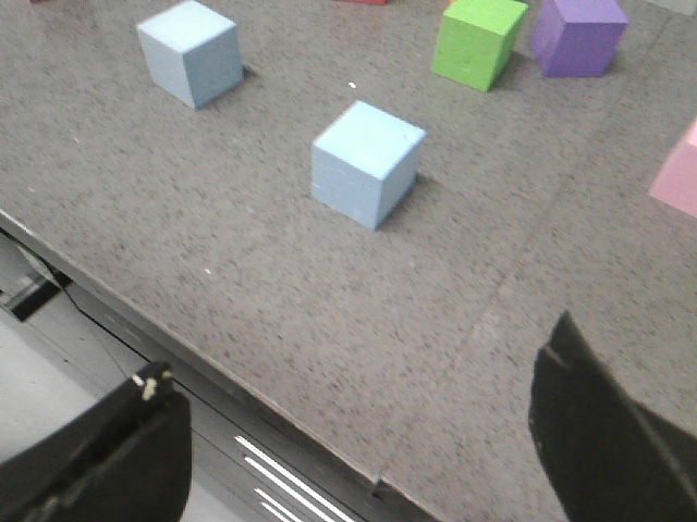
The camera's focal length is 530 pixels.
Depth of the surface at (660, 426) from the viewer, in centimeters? 8.2 centimeters
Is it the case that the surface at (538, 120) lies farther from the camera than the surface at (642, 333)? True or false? true
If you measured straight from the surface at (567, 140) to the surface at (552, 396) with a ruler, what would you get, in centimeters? 42.9 centimeters
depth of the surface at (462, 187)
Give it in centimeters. 44.3 centimeters
